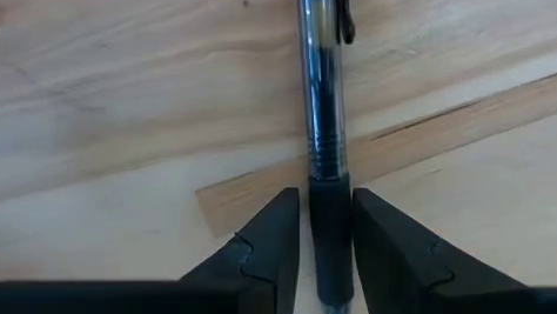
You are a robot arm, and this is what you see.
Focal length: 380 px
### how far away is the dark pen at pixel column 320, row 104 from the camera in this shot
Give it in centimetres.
9.3

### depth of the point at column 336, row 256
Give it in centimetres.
10.6

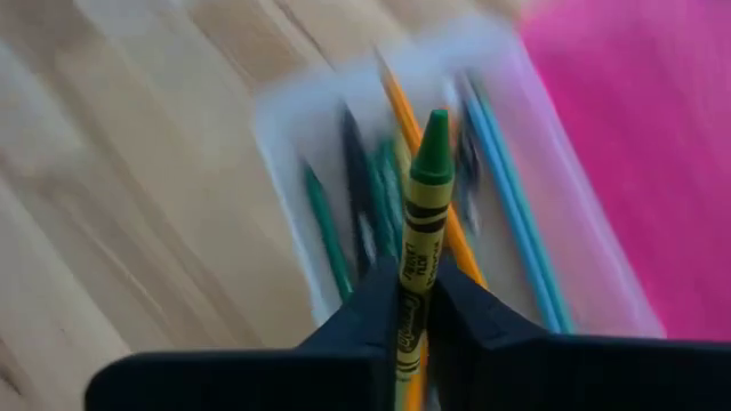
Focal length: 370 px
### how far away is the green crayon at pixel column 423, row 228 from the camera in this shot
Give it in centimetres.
7.3

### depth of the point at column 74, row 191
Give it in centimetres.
19.9

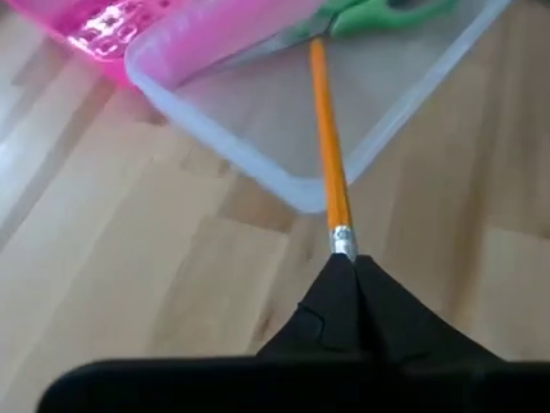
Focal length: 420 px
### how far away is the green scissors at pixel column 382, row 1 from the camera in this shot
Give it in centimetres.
25.7

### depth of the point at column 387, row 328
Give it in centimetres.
6.7

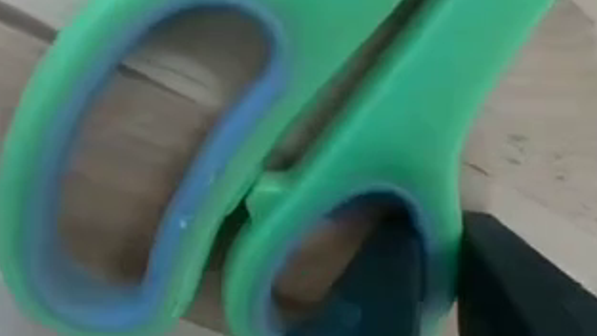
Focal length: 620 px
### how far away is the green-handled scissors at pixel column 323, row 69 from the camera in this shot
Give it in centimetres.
8.4

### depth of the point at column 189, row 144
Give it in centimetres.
9.5

